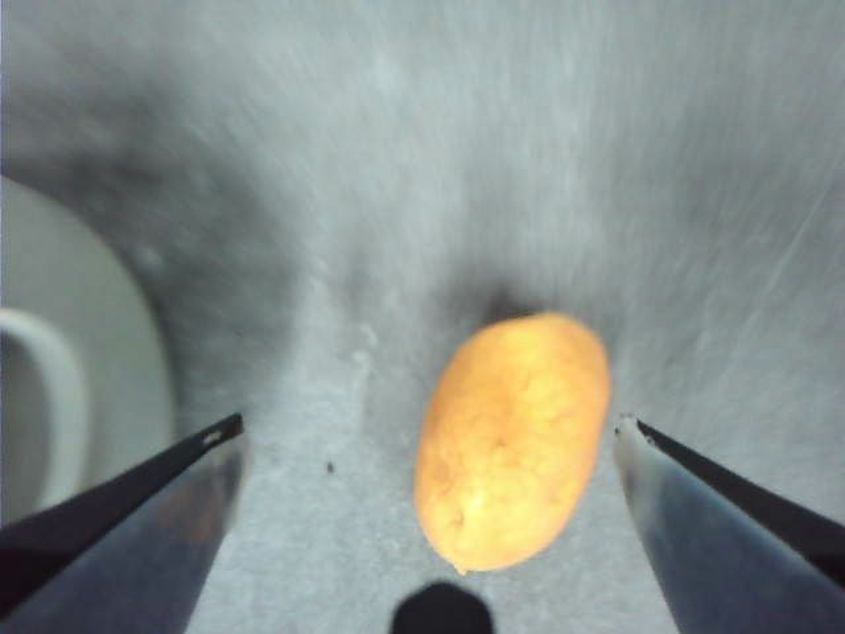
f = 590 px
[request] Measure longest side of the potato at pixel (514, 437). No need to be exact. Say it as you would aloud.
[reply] Three inches.
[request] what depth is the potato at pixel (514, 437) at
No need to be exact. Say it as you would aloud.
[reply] Seven inches.
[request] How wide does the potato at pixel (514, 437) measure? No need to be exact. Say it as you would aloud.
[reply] Two inches.
